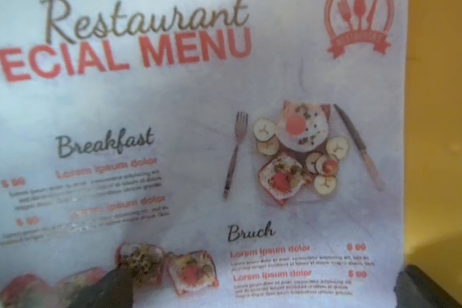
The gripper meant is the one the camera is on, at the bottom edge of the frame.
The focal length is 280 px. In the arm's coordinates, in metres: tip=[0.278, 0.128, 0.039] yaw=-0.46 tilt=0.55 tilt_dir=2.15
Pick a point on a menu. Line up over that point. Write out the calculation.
Menu: at (158, 123)
Where the gripper would land: (276, 275)
Error right in the image ≈ -0.034 m
Error up in the image ≈ 0.052 m
Image right, in the arm's axes = (cos(yaw), sin(yaw)) = (cos(-0.46), sin(-0.46)) = (0.896, -0.444)
Image up, in the arm's axes = (-sin(yaw), cos(yaw)) = (0.444, 0.896)
Move = error right × image right + error up × image up = -0.034 × (0.896, -0.444) + 0.052 × (0.444, 0.896) = (-0.007, 0.062) m
Target = tip + move = (0.278, 0.128) + (-0.007, 0.062) = (0.271, 0.190) m
Length of the move = √((-0.007)² + 0.062²) = 0.062 m
Lined up before moving (within 0.02 m)? 0.062 ≥ 0.02, so no
